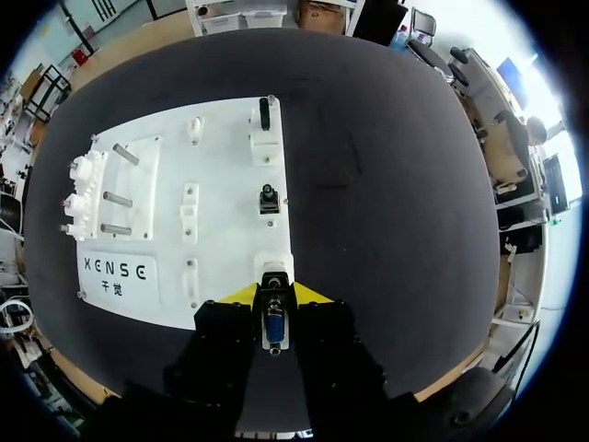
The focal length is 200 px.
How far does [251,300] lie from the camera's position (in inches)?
3.39

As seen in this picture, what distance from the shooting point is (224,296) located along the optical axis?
0.542ft

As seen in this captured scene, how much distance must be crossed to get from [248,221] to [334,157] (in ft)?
0.375

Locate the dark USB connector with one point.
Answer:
(263, 112)

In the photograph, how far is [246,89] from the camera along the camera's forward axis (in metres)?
0.211

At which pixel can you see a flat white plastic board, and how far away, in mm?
(221, 139), 188 mm

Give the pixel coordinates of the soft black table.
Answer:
(368, 184)

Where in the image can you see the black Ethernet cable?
(269,198)

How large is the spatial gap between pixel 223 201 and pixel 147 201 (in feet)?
0.279

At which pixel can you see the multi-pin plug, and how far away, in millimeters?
[274, 330], 93 millimeters

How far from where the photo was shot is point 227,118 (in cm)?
19.3

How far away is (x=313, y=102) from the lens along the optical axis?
0.703ft

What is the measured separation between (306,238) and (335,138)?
0.390 ft

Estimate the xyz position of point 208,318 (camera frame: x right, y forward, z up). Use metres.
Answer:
(-0.032, 0.070, -0.044)

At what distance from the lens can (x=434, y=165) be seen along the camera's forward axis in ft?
0.712

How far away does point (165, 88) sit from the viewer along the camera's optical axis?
0.206m

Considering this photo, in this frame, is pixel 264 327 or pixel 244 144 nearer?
pixel 264 327

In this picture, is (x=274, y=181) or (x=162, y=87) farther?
(x=162, y=87)

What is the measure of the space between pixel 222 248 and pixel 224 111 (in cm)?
15.1

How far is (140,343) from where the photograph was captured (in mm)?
150

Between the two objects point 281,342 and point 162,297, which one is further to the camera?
point 162,297

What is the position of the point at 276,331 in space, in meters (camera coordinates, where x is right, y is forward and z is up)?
(-0.004, 0.093, -0.063)

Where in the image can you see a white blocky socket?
(274, 265)
